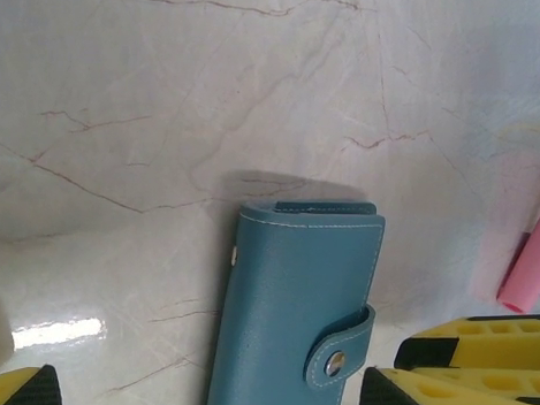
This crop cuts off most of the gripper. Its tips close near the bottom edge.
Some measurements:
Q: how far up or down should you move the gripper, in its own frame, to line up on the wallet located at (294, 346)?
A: down: 2.7 cm
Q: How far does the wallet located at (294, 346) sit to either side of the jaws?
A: right: 2.7 cm
